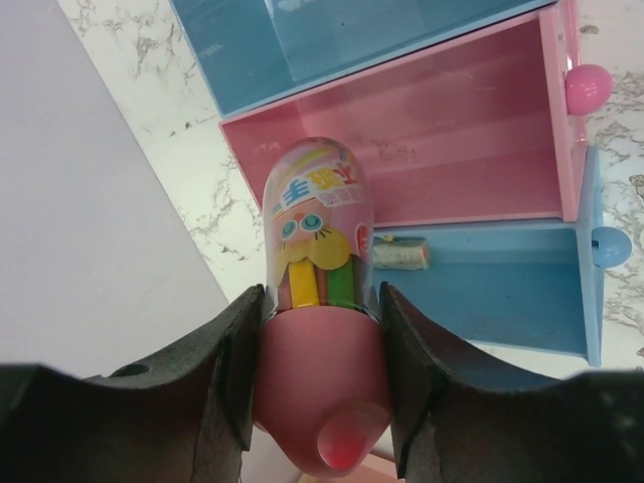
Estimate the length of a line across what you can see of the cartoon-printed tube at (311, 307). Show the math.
Real span: about 3.6 cm
Edges: (266, 305), (376, 310)
Span in the image = sqrt((376 - 266)^2 + (310 - 305)^2) = 110 px
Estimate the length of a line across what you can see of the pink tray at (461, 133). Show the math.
Real span: about 7.3 cm
Edges: (396, 59), (453, 221)
Span in the image = sqrt((453 - 396)^2 + (221 - 59)^2) = 172 px
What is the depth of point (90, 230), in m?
0.364
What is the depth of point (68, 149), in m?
0.353
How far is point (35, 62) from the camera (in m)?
0.337
